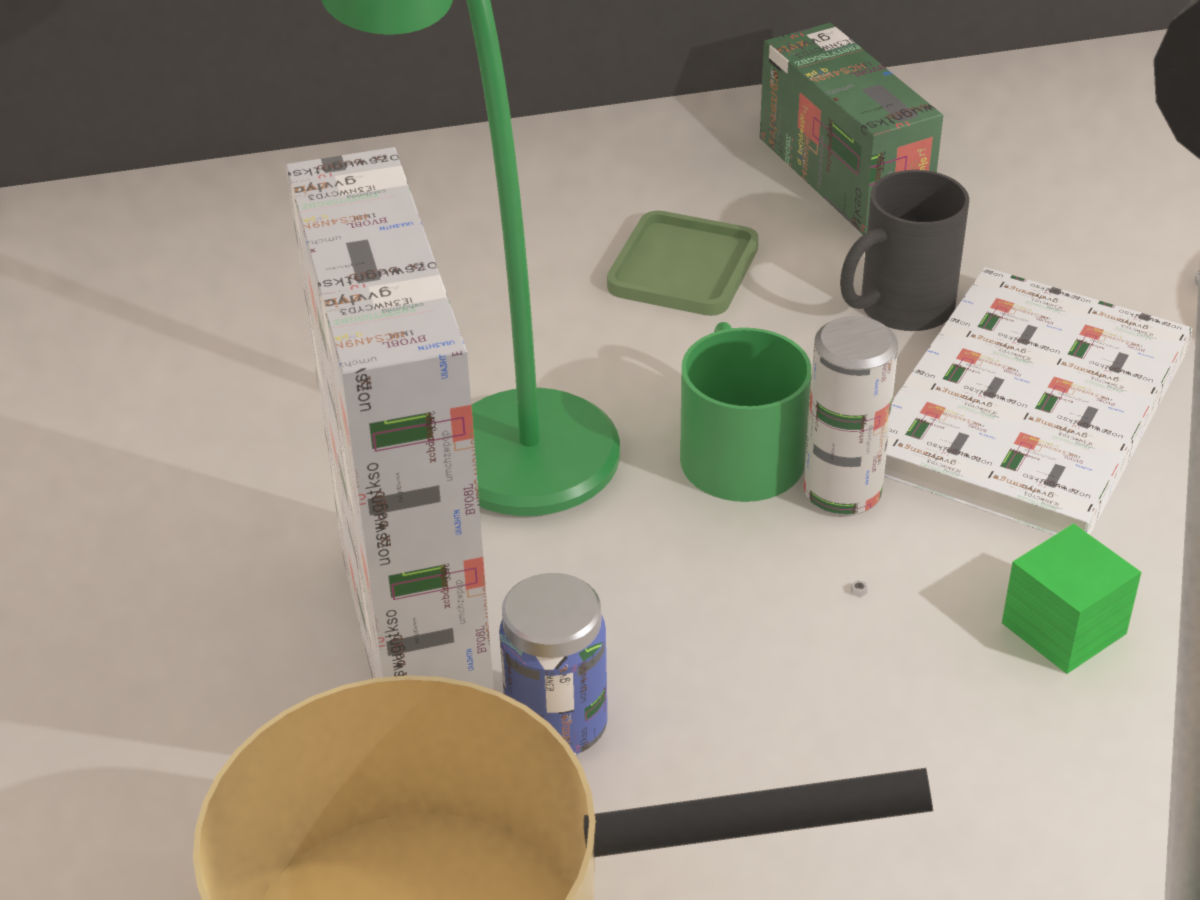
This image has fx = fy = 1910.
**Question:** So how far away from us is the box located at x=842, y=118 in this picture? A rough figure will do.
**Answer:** The box located at x=842, y=118 sits about 1.5 metres away.

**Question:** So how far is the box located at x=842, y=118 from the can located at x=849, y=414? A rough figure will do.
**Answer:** About 0.4 metres.

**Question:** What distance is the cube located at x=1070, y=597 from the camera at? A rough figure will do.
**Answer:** Roughly 1.1 metres.

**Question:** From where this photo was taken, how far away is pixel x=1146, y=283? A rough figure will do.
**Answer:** Somewhere near 1.5 metres.

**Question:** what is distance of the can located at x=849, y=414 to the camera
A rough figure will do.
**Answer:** Maybe 1.2 metres.

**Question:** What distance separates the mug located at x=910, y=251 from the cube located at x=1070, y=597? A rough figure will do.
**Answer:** Somewhere around 0.3 metres.

